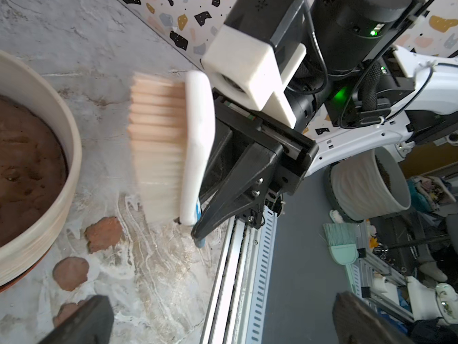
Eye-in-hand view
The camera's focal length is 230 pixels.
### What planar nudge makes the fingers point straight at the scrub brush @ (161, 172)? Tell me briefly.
Go 2.4 centimeters left and 4.9 centimeters up.

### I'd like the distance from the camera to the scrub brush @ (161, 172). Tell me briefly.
8.9 centimeters, roughly.

